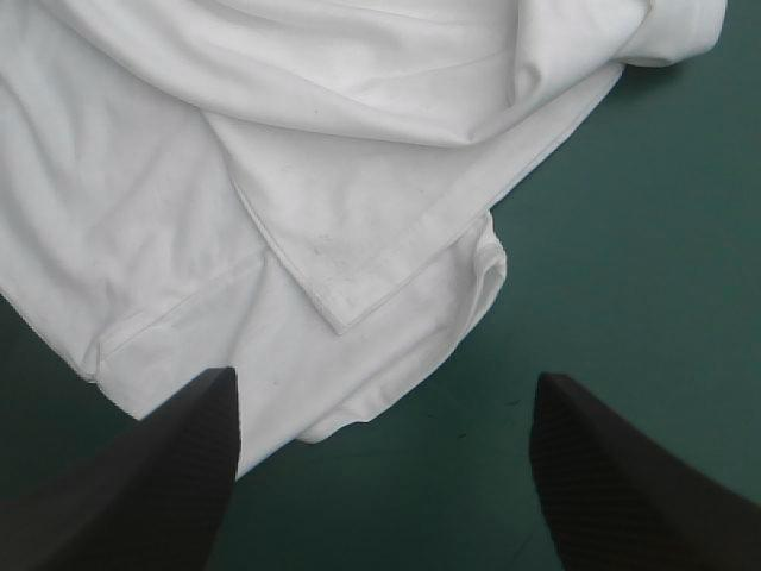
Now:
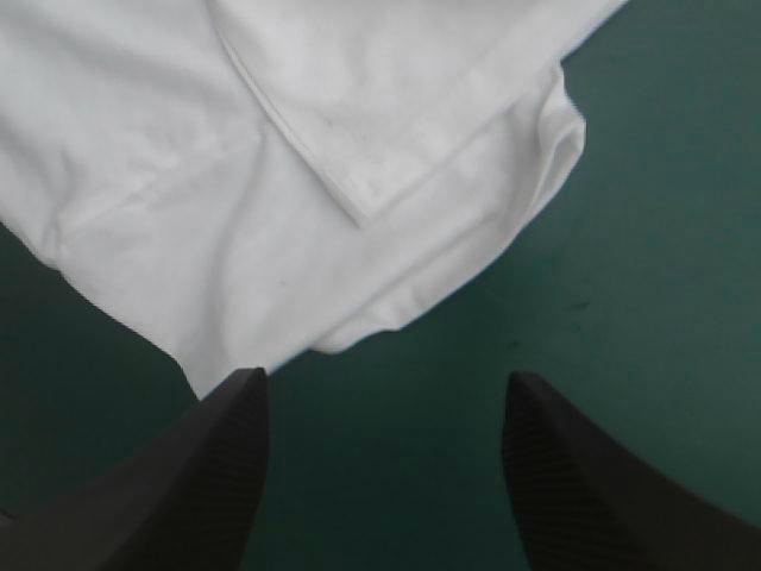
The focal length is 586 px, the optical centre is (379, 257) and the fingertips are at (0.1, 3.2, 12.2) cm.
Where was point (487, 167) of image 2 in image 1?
[438, 288]
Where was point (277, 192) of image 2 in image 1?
[274, 307]
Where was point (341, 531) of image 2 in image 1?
out of view
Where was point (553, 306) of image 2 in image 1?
[492, 402]
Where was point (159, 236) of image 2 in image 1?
[181, 348]
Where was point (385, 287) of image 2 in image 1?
[358, 385]
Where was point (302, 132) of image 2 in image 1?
[295, 258]
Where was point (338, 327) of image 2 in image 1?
[319, 420]
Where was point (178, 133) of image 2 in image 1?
[199, 264]
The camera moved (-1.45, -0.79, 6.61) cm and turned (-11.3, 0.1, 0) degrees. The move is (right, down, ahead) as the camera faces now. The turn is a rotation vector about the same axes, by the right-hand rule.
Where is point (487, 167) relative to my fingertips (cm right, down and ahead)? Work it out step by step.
Same point in image 1: (438, 288)
Lens distortion: small
With the camera's turn undone = (438, 288) rotated by (11.3, -0.1, 0) degrees = (437, 172)
Disparity in x = 437 - 487 = -50 px
Pixels from centre = 437 - 379 = 58 px
Depth = (focal length * move right - pixels from centre * move ahead) / disparity = (586 * (-1.45) - 58 * 6.61) / (-50) = (-849.7 - 383.38) / (-50) = -1233.08 / (-50) = 24.7 cm
Right of the camera = (x - centre x) * depth / focal length = (487 - 379) * 24.7 / 586 = 4.6 cm
Down from the camera = (y - centre y) * depth / focal length = (167 - 257) * 24.7 / 586 = -3.8 cm
Offset = (right, down, depth) - fingertips = (4.6, -3.8, 24.7) - (0.1, 3.2, 12.2) = (4.5, -7.0, 12.5) cm
Between the fingers? no
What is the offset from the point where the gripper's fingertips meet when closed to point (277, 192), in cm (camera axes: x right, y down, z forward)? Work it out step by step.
Same point in image 1: (274, 307)
Lens distortion: small
With the camera's turn undone = (274, 307) rotated by (11.3, -0.1, 0) degrees = (273, 191)
Disparity in x = 273 - 277 = -4 px, too small to triangulate
Estimated depth: about 26.4 cm
Right of the camera = (x - centre x) * depth / focal length = (277 - 379) * 26.4 / 586 = -4.6 cm
Down from the camera = (y - centre y) * depth / focal length = (192 - 257) * 26.4 / 586 = -2.9 cm
Offset = (right, down, depth) - fingertips = (-4.6, -2.9, 26.4) - (0.1, 3.2, 12.2) = (-4.7, -6.1, 14.2) cm
Between the fingers? no
